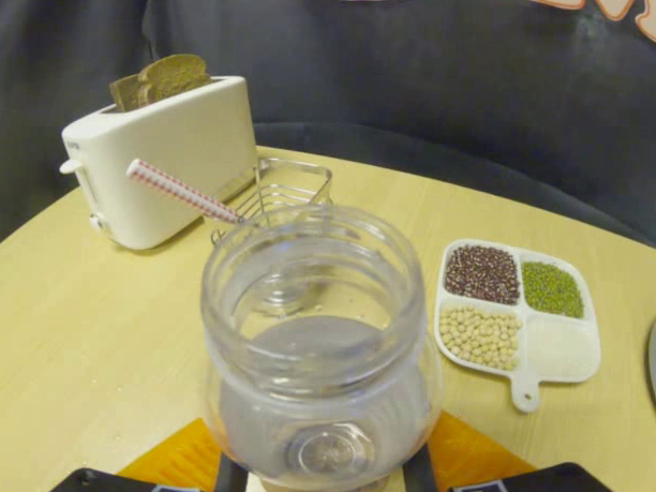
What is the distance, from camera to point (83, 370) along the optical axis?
24.1 centimetres

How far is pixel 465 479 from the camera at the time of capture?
0.240 ft

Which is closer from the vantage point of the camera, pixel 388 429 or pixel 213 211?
pixel 388 429

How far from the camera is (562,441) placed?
0.173 m

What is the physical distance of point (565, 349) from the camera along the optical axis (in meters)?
0.216

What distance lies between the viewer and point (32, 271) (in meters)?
0.346

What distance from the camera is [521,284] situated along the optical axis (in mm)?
267

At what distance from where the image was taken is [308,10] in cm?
49.7

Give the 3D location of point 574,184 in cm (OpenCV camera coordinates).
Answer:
(38.8, -11.9, 45.2)

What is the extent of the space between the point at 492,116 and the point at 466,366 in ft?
1.448

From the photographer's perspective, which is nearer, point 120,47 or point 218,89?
point 218,89

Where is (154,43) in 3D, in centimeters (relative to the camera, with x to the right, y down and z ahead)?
(-45.5, -62.9, 70.1)

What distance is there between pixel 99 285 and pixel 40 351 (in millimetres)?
110

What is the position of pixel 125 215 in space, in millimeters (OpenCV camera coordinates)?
(-213, -40, 328)

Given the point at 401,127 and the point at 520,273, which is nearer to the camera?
the point at 520,273

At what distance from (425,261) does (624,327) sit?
0.220 meters

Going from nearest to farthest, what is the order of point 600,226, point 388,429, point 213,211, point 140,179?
point 388,429 < point 140,179 < point 213,211 < point 600,226

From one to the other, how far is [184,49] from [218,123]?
1.896ft

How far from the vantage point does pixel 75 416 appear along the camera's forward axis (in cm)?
20.3

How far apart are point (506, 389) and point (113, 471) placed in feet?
0.994

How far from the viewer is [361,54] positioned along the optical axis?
51.7 cm

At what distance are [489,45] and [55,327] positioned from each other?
2.242 feet

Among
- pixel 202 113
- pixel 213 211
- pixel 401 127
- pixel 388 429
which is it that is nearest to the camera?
pixel 388 429
